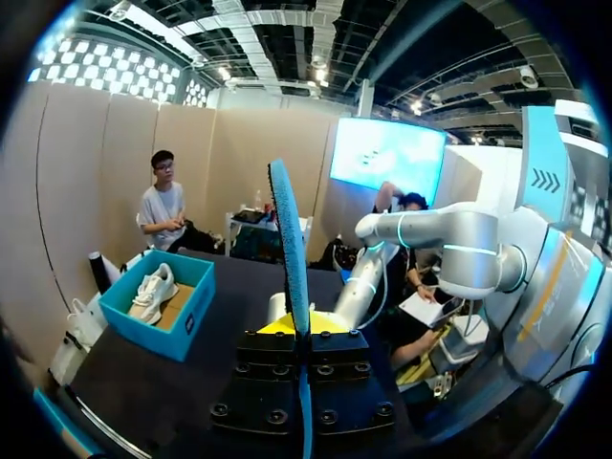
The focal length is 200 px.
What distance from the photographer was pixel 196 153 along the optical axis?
215.7 cm

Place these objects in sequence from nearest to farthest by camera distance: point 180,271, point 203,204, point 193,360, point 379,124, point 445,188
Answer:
point 193,360 → point 180,271 → point 379,124 → point 445,188 → point 203,204

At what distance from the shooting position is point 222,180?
2365 mm

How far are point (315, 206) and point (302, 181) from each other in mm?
319

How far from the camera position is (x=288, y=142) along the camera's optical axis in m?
2.133

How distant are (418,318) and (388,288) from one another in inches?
12.02

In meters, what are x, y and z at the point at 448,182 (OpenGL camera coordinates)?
(1.696, 0.609, -1.875)

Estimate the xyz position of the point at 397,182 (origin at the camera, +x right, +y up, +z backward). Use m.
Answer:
(0.793, 0.443, -1.559)

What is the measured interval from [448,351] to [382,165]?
5.588ft

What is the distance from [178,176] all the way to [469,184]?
3728mm

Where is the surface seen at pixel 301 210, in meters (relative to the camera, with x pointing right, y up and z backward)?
(-0.030, 0.267, -2.328)

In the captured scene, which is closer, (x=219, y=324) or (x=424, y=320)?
(x=219, y=324)

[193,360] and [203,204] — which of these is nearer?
[193,360]

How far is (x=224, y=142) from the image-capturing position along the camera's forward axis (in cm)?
222.5

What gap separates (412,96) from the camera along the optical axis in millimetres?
4431

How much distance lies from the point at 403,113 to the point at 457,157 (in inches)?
173.25

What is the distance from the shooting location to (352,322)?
1.666 ft

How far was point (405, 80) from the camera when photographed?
3.756 metres

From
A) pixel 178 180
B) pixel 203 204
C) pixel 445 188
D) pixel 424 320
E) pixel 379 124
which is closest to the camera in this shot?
pixel 424 320

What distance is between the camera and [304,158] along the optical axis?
85.18 inches

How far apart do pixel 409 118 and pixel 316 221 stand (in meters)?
5.405

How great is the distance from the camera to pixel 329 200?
2.273 metres

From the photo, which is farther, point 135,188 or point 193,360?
point 135,188
